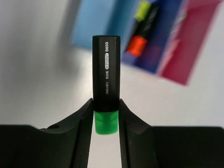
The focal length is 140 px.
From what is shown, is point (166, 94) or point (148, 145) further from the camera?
point (166, 94)

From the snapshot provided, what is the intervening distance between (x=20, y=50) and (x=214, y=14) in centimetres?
34.8

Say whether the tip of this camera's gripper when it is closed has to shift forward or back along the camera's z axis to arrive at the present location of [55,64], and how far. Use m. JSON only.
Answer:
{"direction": "forward", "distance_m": 0.097}

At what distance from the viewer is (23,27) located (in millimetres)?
219

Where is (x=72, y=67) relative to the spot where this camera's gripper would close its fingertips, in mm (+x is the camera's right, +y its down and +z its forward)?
(-68, -52, 108)

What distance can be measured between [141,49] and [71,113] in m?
0.19

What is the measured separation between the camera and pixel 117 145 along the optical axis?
0.33m

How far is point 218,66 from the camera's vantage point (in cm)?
36.6

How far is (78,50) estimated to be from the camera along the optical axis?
25.3 centimetres

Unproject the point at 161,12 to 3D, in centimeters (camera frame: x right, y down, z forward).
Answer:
(9.8, -14.4, 26.7)

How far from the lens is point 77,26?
0.24m

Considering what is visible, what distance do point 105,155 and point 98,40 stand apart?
0.30 meters

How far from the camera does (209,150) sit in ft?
0.10

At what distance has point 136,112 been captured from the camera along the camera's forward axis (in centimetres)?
32.5

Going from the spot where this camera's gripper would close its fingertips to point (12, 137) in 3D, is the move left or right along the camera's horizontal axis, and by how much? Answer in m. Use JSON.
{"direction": "left", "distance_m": 0.017}

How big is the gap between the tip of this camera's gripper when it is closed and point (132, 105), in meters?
0.18

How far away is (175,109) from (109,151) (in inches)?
7.88

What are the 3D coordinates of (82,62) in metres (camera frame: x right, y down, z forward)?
(-0.056, -0.045, 0.260)

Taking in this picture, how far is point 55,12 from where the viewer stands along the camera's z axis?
22.7 cm

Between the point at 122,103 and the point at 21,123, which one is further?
the point at 21,123

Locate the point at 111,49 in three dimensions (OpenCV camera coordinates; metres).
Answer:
(-0.001, -0.031, 0.115)

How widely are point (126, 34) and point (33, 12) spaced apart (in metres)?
0.15

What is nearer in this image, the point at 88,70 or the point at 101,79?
the point at 101,79

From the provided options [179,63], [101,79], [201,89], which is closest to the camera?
[101,79]

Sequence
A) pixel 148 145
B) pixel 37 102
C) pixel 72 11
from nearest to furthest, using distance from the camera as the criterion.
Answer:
pixel 148 145 → pixel 72 11 → pixel 37 102

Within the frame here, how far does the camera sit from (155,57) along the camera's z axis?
24.9 cm

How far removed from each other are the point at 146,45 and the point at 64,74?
0.564 feet
